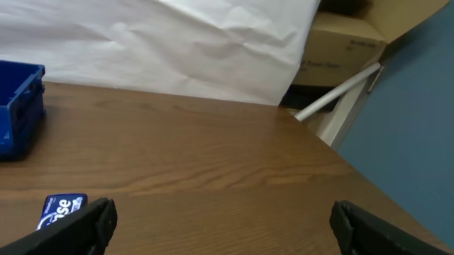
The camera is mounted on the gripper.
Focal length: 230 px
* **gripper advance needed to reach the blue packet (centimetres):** 10.2
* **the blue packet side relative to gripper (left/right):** left
